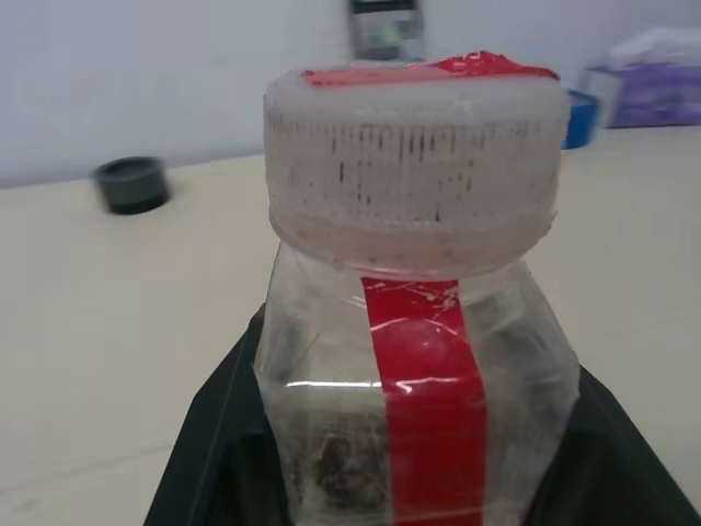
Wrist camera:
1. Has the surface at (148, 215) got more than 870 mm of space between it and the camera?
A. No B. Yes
A
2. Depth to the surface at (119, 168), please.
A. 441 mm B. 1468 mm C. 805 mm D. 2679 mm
A
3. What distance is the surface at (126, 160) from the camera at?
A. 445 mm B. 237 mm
A
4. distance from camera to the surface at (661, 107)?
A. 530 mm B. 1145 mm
A
